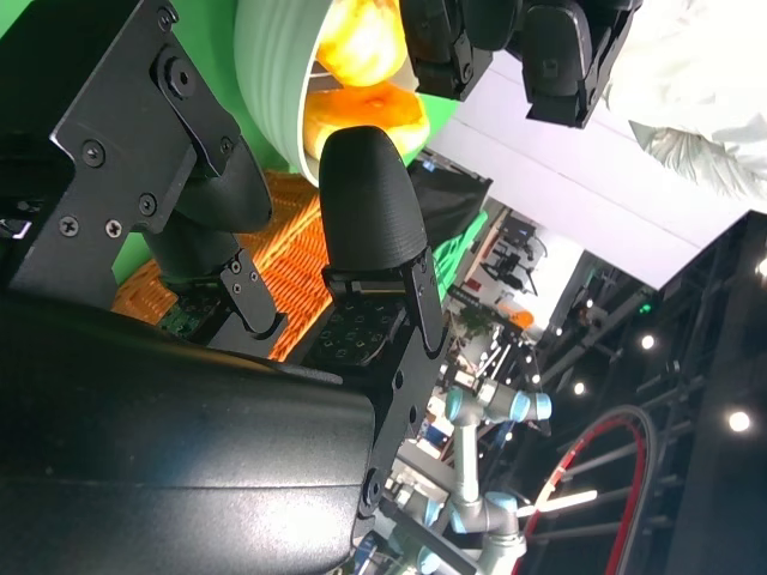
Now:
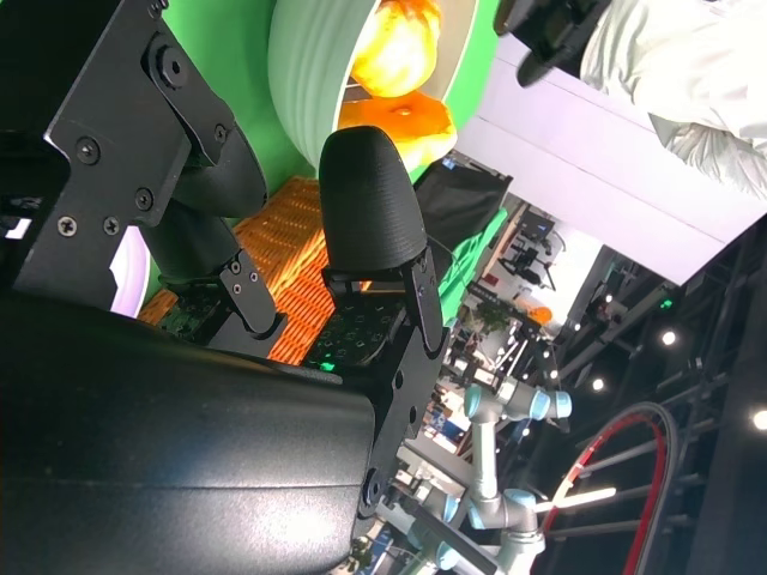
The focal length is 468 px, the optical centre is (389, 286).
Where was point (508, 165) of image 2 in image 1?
[488, 168]
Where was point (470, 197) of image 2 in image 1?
[450, 199]
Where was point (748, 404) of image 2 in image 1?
[724, 406]
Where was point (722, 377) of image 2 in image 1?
[699, 380]
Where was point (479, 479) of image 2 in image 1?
[461, 483]
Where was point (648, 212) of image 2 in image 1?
[627, 217]
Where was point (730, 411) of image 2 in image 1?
[707, 413]
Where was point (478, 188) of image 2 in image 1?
[459, 191]
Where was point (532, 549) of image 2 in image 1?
[513, 552]
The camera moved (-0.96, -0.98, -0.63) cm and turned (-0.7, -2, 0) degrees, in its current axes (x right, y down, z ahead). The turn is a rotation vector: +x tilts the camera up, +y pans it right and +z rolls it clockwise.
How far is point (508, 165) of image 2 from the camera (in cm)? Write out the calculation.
In image 1: (488, 168)
Lens distortion: small
With the camera's turn undone = (488, 168) rotated by (0.7, 2, 0) degrees = (506, 161)
Parallax in y = 161 - 165 = -4 px, too small to triangulate
Estimated depth ≈ 252.5 cm
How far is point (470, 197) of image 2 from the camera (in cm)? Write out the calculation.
In image 1: (450, 199)
Lens distortion: small
With the camera's turn undone = (450, 199) rotated by (0.7, 2, 0) degrees = (467, 193)
Parallax in y = 193 - 197 = -4 px, too small to triangulate
Estimated depth ≈ 120.5 cm
